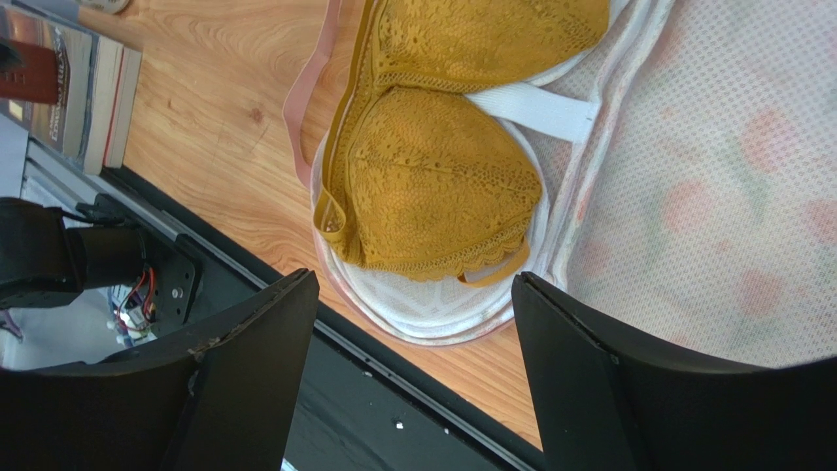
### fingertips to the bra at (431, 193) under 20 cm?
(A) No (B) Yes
(B) Yes

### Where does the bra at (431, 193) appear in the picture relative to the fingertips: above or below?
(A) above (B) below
(A) above

